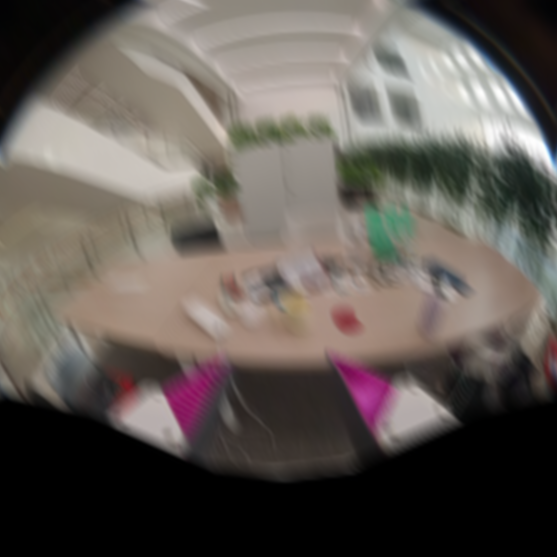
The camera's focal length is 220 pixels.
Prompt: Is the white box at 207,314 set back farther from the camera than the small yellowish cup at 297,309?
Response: yes

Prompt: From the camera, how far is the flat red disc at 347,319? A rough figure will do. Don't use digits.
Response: seventy-three centimetres

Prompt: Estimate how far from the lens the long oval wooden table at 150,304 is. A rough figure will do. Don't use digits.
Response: ninety-six centimetres

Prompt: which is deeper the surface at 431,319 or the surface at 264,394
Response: the surface at 264,394

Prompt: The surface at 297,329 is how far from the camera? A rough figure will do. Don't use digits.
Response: seventy-two centimetres

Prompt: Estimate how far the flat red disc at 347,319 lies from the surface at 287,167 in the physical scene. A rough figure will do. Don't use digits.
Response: three hundred seven centimetres

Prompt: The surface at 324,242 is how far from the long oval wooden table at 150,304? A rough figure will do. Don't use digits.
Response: one hundred fifteen centimetres

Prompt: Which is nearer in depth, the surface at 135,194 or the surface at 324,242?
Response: the surface at 324,242

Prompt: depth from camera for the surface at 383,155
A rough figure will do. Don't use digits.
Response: four hundred twenty-three centimetres

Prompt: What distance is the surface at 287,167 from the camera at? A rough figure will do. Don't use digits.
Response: three hundred fifteen centimetres

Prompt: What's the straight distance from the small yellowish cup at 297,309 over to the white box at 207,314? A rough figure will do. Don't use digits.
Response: thirty-six centimetres

